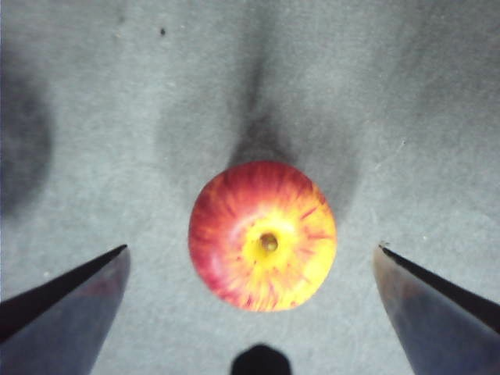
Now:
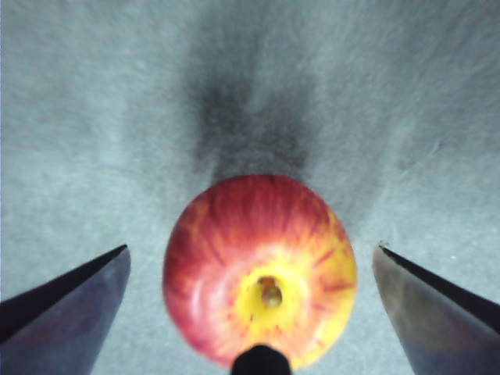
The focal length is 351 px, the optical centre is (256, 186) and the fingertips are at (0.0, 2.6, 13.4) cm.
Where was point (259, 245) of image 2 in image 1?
[259, 202]
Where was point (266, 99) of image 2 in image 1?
[267, 108]
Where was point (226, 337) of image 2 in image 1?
[236, 274]
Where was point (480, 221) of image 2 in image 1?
[444, 205]
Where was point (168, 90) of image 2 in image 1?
[192, 103]
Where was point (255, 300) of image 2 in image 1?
[257, 250]
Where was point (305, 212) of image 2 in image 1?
[293, 180]
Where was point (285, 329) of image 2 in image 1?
[280, 268]
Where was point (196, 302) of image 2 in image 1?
[213, 246]
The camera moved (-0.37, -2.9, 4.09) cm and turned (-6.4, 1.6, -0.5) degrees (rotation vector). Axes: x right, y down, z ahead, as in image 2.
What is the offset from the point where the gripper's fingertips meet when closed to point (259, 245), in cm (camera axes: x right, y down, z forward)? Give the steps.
Match in image 1: (259, 202)
Lens distortion: small
Corrected for the turn = (259, 202) rotated by (6.4, -1.6, 0.5) degrees = (249, 163)
Parallax in y = 163 - 245 = -82 px
Pixels from centre = 163 - 186 = -23 px
Depth = (focal length * move down - pixels from centre * move ahead) / parallax = (351 * (-2.9) - (-23) * 4.09) / (-82) = (-1017.9 - (-94.07)) / (-82) = -923.83 / (-82) = 11.3 cm
Right of the camera = (x - centre x) * depth / focal length = (259 - 256) * 11.3 / 351 = 0.1 cm
Down from the camera = (y - centre y) * depth / focal length = (245 - 186) * 11.3 / 351 = 1.9 cm
From the fingertips = (right, down, depth) - fingertips = (0.1, 1.9, 11.3) - (0.0, 2.6, 13.4) = (0.1, -0.7, -2.1) cm
Between the fingers? maybe
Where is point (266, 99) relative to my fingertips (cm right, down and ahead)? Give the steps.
Match in image 1: (267, 108)
Lens distortion: small
Corrected for the turn = (267, 108) rotated by (6.4, -1.6, 0.5) degrees = (258, 66)
Parallax in y = 66 - 99 = -33 px
Pixels from centre = 66 - 186 = -120 px
Depth = (focal length * move down - pixels from centre * move ahead) / parallax = (351 * (-2.9) - (-120) * 4.09) / (-33) = (-1017.9 - (-490.8)) / (-33) = -527.1 / (-33) = 16.0 cm
Right of the camera = (x - centre x) * depth / focal length = (266 - 256) * 16.0 / 351 = 0.5 cm
Down from the camera = (y - centre y) * depth / focal length = (99 - 186) * 16.0 / 351 = -4.0 cm
From the fingertips = (right, down, depth) - fingertips = (0.5, -4.0, 16.0) - (0.0, 2.6, 13.4) = (0.5, -6.6, 2.6) cm
Between the fingers? no
